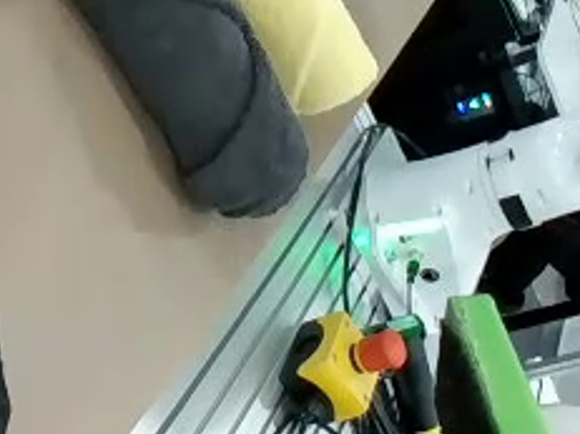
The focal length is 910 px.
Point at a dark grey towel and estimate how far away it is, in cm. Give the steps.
Location: (164, 11)
Edges: (130, 86), (244, 21)
Size in pixels = √((244 − 130)² + (86 − 21)²) = 131 px
Actual size ≈ 7.5 cm
Depth = focal length × actual size / size in pixels = 910 × 7.5 / 131 = 52.1 cm
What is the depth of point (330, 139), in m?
0.734
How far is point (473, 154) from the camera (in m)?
1.005
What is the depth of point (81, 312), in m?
0.449
